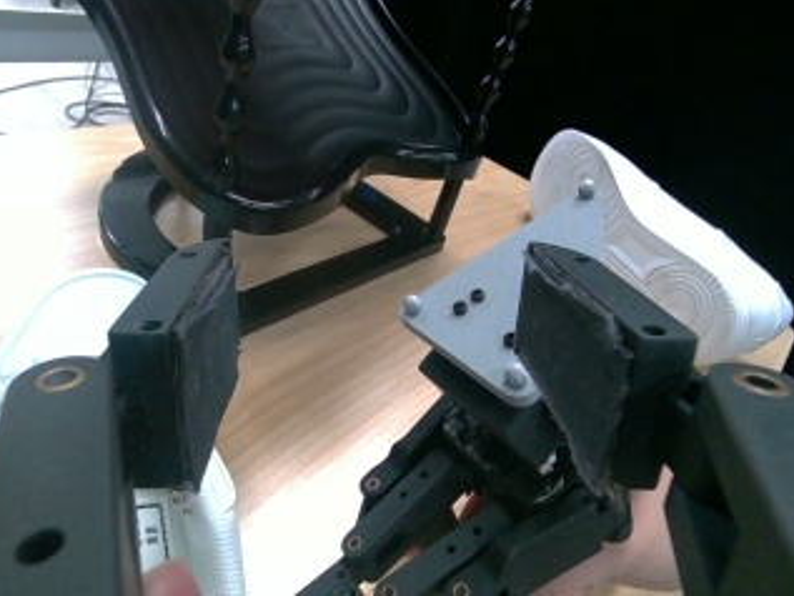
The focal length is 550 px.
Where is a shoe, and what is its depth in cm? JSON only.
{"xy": [670, 251], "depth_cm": 43.9}
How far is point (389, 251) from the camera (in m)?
0.463
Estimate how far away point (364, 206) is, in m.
0.523
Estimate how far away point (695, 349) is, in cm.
7.6
